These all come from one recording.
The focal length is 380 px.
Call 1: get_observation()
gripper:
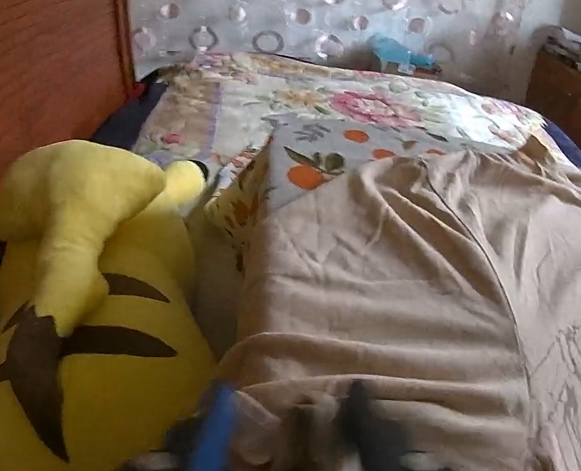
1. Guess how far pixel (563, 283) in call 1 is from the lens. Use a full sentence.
The depth of pixel (563, 283) in call 1 is 7.0in.
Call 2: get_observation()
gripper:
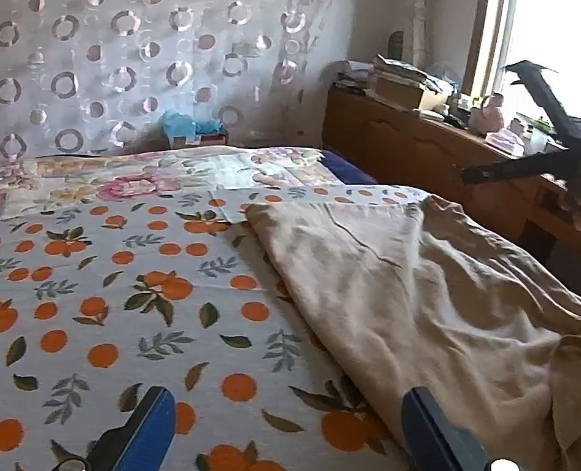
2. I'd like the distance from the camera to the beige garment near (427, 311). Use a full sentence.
The distance between the lens and the beige garment near (427, 311) is 10.6in.
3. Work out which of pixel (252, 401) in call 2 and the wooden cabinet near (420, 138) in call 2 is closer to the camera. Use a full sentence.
Comparing how far pixel (252, 401) in call 2 and the wooden cabinet near (420, 138) in call 2 are from the camera, the nearer is pixel (252, 401) in call 2.
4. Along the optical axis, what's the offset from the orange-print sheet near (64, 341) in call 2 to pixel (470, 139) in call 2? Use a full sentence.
Relative to the orange-print sheet near (64, 341) in call 2, pixel (470, 139) in call 2 is further back by 51.0in.
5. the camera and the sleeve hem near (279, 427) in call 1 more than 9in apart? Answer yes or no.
No.
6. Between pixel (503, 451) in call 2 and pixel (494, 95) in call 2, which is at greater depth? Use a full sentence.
Measured from the camera, the farther of pixel (503, 451) in call 2 and pixel (494, 95) in call 2 is pixel (494, 95) in call 2.
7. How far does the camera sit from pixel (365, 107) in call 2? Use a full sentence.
The camera is separated from pixel (365, 107) in call 2 by 81.0in.
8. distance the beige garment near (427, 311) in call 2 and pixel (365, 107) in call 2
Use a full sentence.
The 3D distance between the beige garment near (427, 311) in call 2 and pixel (365, 107) in call 2 comes to 78.0in.
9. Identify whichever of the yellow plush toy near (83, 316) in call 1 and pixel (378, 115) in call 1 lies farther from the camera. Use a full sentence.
Of the yellow plush toy near (83, 316) in call 1 and pixel (378, 115) in call 1, the one farther from the camera is pixel (378, 115) in call 1.
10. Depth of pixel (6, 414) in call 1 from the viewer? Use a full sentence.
Along the camera's viewing axis, pixel (6, 414) in call 1 is 7.2in out.
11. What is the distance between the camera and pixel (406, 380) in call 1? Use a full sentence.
The camera sees pixel (406, 380) in call 1 at a depth of 5.1in.
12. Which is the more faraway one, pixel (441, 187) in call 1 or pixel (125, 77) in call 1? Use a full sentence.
Comparing how far pixel (441, 187) in call 1 and pixel (125, 77) in call 1 are from the camera, the farther is pixel (125, 77) in call 1.
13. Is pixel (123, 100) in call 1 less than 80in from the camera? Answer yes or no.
Yes.
